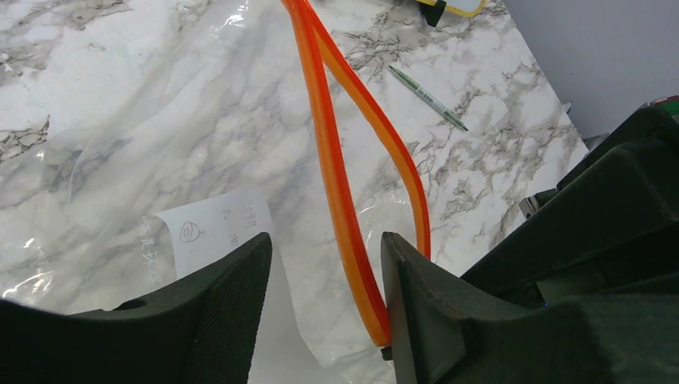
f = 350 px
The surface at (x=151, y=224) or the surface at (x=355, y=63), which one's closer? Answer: surface at (x=151, y=224)
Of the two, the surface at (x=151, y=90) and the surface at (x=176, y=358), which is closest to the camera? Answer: surface at (x=176, y=358)
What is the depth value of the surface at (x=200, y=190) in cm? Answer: 31.4
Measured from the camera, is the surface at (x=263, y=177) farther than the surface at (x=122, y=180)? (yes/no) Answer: yes
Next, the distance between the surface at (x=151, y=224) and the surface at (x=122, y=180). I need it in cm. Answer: 4.3
